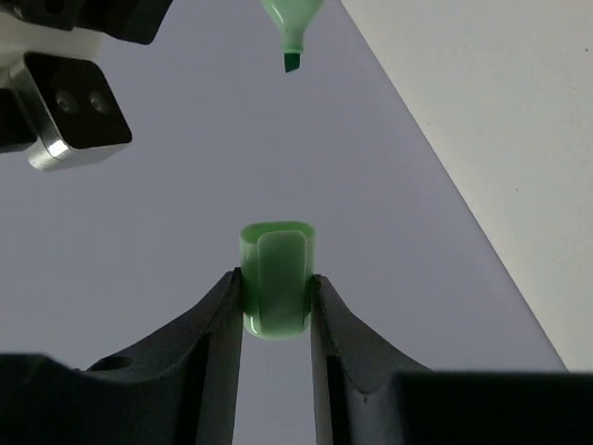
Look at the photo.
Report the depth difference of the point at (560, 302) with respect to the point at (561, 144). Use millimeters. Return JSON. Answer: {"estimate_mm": 124}
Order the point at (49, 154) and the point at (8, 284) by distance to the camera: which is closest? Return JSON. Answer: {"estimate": "point at (49, 154)"}
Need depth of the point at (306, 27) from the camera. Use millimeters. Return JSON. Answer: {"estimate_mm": 133}
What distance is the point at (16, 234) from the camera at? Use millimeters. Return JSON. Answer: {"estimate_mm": 668}
